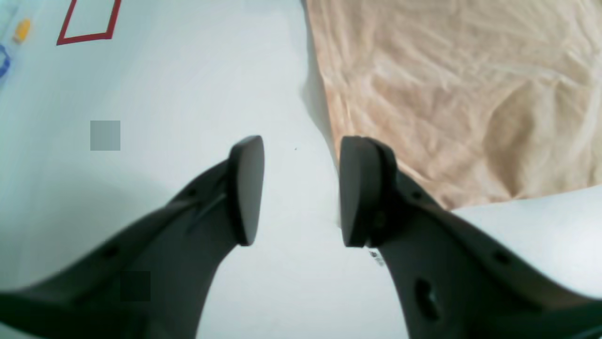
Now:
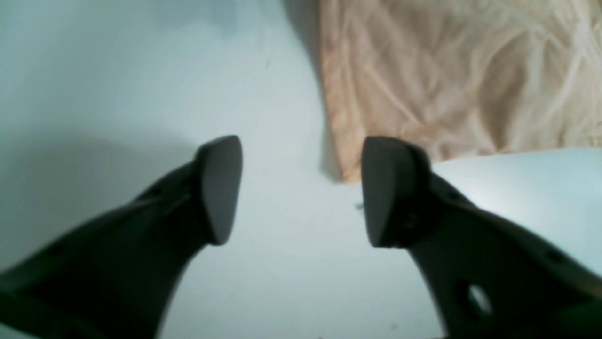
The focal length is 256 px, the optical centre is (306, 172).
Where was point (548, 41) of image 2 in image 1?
[559, 84]
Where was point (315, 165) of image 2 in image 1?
[333, 221]
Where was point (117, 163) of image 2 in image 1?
hidden
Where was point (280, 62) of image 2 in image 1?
[304, 146]
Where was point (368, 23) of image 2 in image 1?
[368, 108]
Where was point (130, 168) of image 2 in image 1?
hidden
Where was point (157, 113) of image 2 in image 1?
hidden
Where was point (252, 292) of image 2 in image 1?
[287, 325]
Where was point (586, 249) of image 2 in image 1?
out of view
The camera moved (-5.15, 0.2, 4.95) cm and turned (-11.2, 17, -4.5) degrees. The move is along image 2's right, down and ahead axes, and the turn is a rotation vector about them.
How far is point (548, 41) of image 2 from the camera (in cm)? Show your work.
Same point in image 1: (559, 84)
Lens distortion: too large to triangulate
Depth ≈ 22.2 cm
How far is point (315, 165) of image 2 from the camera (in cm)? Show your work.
Same point in image 1: (333, 221)
Lens distortion: small
With the camera's turn undone = (333, 221) rotated by (11.2, -17, 4.5) degrees = (254, 169)
Parallax in x = 254 - 315 = -61 px
Pixels from centre = 254 - 306 = -52 px
Depth = (focal length · move right - pixels from centre · move ahead) / parallax = (256 · (-5.15) - (-52) · 4.95) / (-61) = (-1318.4 - (-257.4)) / (-61) = -1061 / (-61) = 17.4 cm
